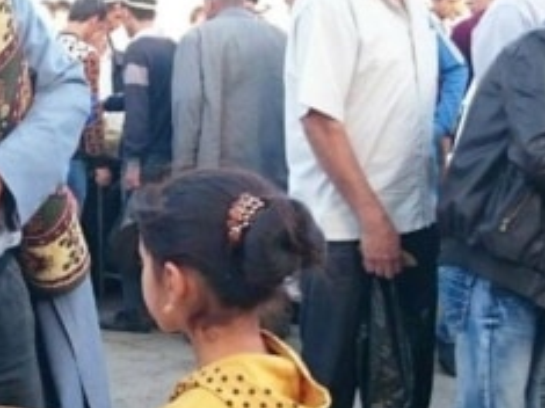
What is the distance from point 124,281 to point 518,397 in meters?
4.18

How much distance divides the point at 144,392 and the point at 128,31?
443 cm

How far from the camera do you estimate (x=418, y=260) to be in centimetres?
408

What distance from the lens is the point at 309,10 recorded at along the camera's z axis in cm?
393

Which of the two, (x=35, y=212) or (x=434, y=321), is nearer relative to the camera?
(x=35, y=212)

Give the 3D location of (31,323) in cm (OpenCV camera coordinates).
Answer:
(-55, 28, 270)

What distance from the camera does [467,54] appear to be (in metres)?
7.19

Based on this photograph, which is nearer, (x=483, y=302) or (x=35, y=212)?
(x=35, y=212)

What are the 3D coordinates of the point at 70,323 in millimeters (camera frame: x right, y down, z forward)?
(-473, 282, 2782)

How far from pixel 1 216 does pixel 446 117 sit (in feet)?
9.95

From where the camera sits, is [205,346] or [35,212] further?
[35,212]

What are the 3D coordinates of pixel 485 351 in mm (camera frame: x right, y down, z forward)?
(591, 412, 3479)

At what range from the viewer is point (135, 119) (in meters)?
7.16

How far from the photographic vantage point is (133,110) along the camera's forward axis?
23.4 feet

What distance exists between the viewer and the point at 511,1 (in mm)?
4273

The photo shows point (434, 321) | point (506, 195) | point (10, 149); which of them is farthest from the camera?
point (434, 321)

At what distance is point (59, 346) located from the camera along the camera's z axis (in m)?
2.78

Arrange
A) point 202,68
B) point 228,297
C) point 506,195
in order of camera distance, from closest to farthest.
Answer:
point 228,297, point 506,195, point 202,68

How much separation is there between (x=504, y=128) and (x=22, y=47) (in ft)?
4.75

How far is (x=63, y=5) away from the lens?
12.5m

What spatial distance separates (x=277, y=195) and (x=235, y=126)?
4216 millimetres

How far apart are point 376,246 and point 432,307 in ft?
1.38

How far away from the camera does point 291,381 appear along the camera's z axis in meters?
2.08
